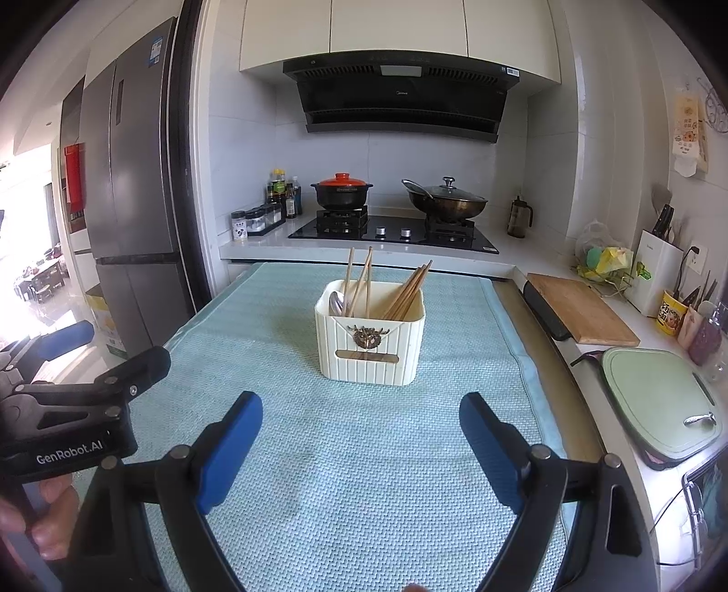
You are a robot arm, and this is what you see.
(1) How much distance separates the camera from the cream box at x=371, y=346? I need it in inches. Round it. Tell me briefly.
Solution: Looks like 16 in.
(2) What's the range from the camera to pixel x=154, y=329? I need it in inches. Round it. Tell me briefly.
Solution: 46 in or so.
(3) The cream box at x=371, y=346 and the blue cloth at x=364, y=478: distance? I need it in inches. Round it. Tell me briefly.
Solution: ~7 in
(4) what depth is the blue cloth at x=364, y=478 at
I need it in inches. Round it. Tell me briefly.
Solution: Looks like 12 in.
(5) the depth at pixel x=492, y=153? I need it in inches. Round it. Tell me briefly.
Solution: The camera is 43 in from pixel x=492, y=153.
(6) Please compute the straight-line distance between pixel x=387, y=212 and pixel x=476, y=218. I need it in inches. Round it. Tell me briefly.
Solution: Straight line: 18 in.
